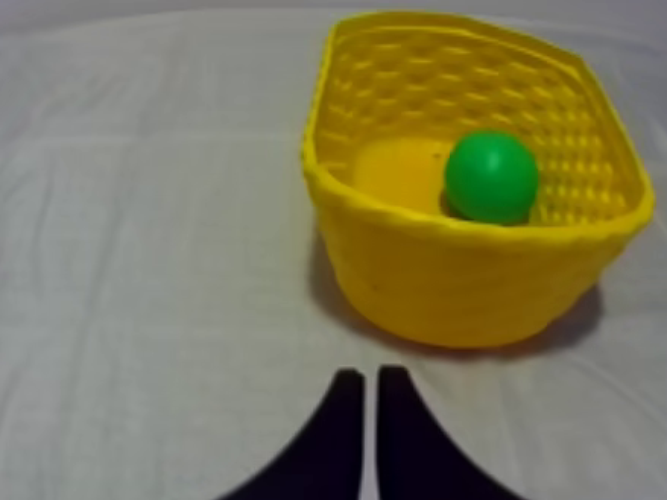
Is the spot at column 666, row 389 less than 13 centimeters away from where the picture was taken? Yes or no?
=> no
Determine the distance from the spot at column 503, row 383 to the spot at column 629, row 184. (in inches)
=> They're about 5.1 inches apart.
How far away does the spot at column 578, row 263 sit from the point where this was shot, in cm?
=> I'd say 25.1 centimeters.
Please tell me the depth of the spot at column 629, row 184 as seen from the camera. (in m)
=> It's about 0.291 meters away.
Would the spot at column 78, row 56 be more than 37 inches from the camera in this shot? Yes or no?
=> no
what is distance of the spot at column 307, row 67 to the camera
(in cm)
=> 51.6 centimeters or so.
